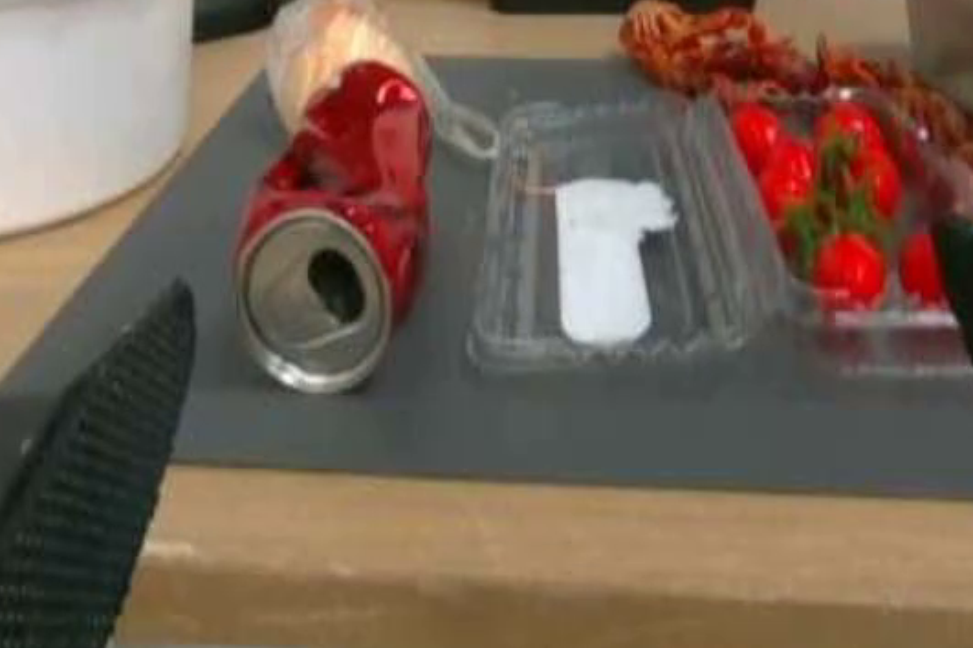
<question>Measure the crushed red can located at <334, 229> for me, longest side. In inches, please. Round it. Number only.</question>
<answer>5</answer>
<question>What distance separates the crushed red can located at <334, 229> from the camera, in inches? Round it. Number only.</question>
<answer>12</answer>
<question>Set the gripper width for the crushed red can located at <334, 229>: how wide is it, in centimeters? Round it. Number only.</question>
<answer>6</answer>
